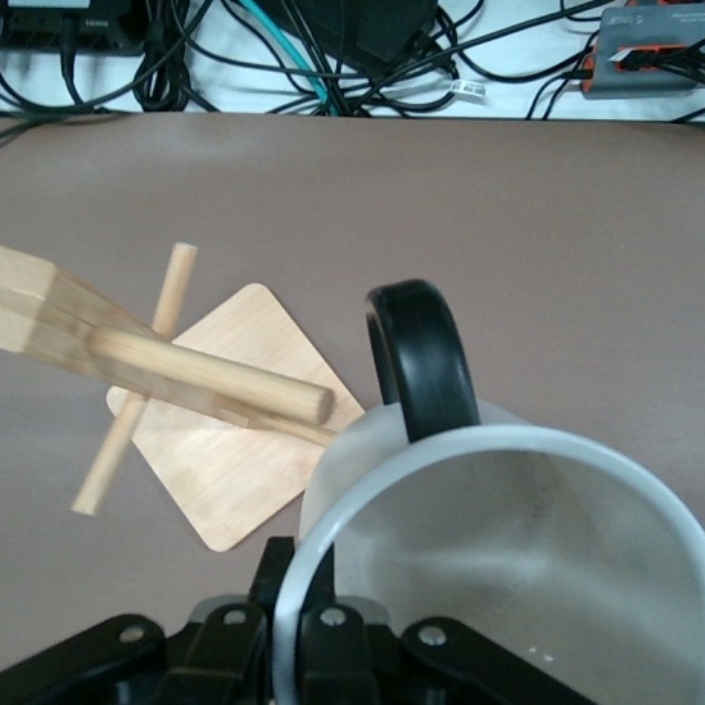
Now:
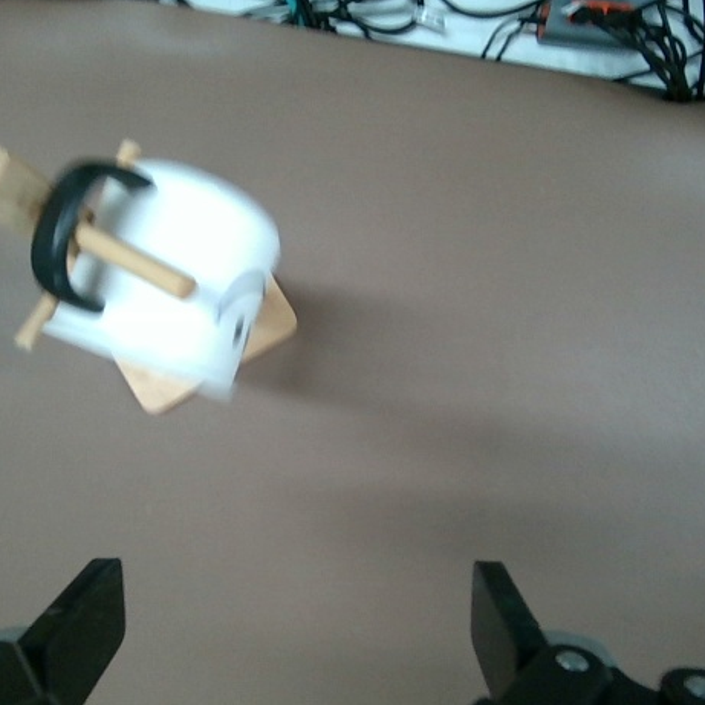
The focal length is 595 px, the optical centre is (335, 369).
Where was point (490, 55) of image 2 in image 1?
[535, 116]
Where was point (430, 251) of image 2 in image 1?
[509, 328]
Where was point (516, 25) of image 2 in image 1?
[560, 82]
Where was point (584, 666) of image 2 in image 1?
on the gripper
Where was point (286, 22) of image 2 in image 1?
[317, 114]
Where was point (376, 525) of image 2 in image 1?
hidden
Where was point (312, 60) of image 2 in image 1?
[350, 146]
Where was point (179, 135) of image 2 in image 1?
[218, 241]
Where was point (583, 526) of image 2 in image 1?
out of view
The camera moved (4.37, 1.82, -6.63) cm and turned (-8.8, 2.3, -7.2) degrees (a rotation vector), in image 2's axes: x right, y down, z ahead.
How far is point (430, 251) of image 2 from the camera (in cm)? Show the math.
Match in image 1: (509, 328)
Lens distortion: small
With the camera's turn undone = (509, 328) rotated by (8.8, -2.3, 7.2) degrees = (496, 257)
Shift in x = 496 - 430 = 66 px
Pixels from centre = 496 - 335 = 161 px
Depth = (focal length * move right - pixels from centre * move ahead) / shift = (595 * 4.37 - 161 * (-6.63)) / 66 = (2600.15 - (-1067.43)) / 66 = 3667.58 / 66 = 55.6 cm
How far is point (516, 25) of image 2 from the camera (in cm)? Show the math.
Match in image 1: (560, 82)
Lens distortion: small
With the camera's turn undone = (560, 82) rotated by (8.8, -2.3, 7.2) degrees = (594, -2)
Shift in x = 594 - 516 = 78 px
Pixels from centre = 594 - 335 = 259 px
Depth = (focal length * move right - pixels from centre * move ahead) / shift = (595 * 4.37 - 259 * (-6.63)) / 78 = (2600.15 - (-1717.17)) / 78 = 4317.32 / 78 = 55.4 cm
